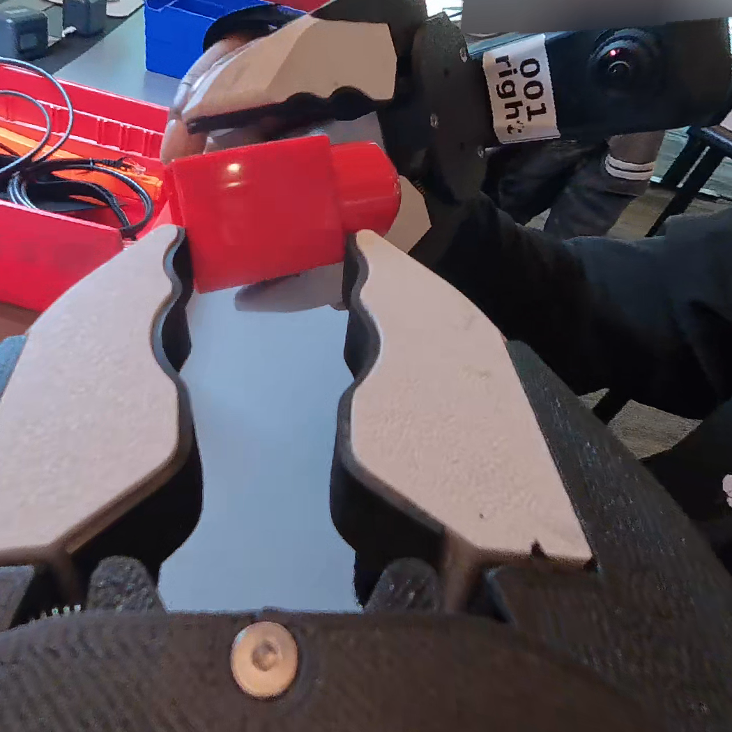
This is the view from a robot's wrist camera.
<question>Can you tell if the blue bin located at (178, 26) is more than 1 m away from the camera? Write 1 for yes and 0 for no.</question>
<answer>0</answer>
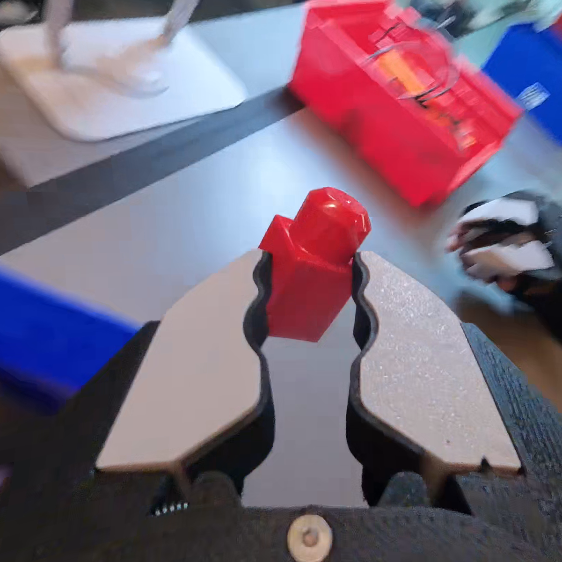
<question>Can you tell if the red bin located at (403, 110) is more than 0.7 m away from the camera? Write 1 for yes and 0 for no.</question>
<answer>0</answer>
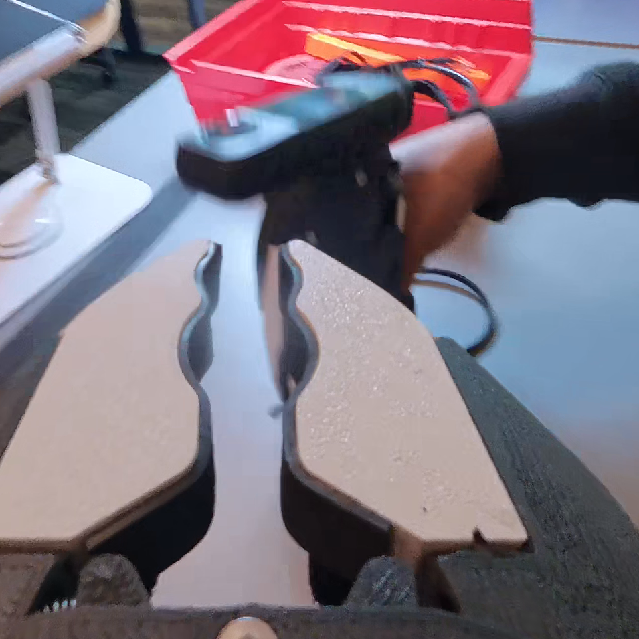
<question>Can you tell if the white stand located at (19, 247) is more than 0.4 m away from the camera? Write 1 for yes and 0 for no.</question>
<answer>1</answer>
